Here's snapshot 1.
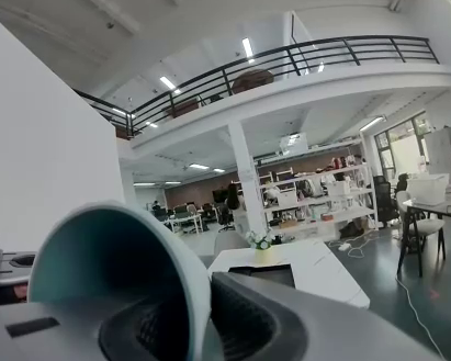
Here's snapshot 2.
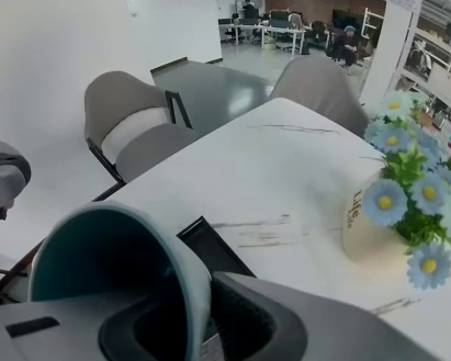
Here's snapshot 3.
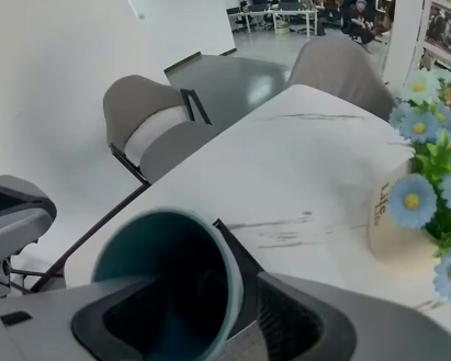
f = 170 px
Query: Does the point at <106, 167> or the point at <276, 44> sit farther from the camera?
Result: the point at <276, 44>
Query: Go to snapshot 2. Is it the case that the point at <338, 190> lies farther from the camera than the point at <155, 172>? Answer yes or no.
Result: no
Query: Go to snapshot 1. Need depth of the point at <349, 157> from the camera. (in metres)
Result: about 2.56 m
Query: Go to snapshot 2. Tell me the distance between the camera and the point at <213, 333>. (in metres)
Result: about 0.12 m
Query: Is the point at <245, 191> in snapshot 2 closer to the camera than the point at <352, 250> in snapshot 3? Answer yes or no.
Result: no
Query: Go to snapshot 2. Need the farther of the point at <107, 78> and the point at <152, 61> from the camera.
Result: the point at <152, 61>
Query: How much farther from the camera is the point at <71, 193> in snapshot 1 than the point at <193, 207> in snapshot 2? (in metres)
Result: 0.62 m
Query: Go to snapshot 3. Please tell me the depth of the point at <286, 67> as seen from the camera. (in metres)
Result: about 2.17 m
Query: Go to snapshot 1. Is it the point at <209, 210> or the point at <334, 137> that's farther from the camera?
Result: the point at <209, 210>
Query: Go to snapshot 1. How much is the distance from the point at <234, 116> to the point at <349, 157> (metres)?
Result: about 2.16 m
